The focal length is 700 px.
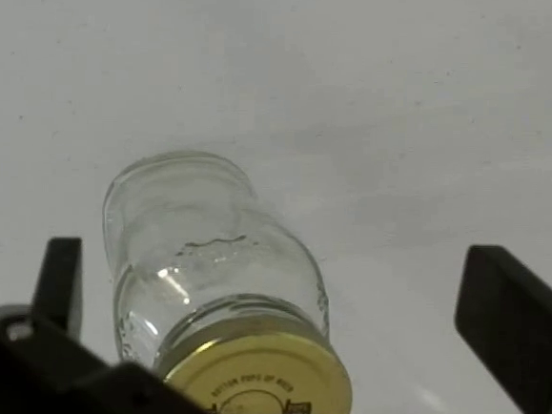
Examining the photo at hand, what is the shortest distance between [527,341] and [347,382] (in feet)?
0.318

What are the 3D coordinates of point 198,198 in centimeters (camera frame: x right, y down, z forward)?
(-3.5, -0.4, 31.2)

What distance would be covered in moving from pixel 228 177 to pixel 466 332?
203 mm

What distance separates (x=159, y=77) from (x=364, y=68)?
110mm

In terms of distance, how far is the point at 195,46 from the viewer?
0.358 metres

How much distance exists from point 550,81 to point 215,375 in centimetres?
28.6

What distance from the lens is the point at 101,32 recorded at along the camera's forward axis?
0.343 m

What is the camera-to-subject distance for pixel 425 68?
0.396 m

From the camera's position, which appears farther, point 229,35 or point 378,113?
point 378,113

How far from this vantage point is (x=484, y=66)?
404mm

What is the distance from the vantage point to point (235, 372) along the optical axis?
8.68 inches

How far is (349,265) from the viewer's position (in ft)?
1.392

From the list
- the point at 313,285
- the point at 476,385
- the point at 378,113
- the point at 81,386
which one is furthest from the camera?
the point at 476,385

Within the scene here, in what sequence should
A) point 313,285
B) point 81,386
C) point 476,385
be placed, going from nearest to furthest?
point 81,386 < point 313,285 < point 476,385

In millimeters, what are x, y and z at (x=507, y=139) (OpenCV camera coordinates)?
(127, -38, 423)

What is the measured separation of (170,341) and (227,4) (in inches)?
7.68

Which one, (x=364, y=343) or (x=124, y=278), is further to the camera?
(x=364, y=343)

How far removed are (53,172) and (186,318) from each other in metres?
0.165

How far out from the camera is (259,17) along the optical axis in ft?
1.189

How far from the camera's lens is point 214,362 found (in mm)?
217

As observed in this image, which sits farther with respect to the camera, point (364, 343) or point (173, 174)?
point (364, 343)

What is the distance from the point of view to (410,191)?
418mm

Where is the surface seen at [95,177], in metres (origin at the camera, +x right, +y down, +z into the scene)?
(-0.096, -0.016, 0.366)
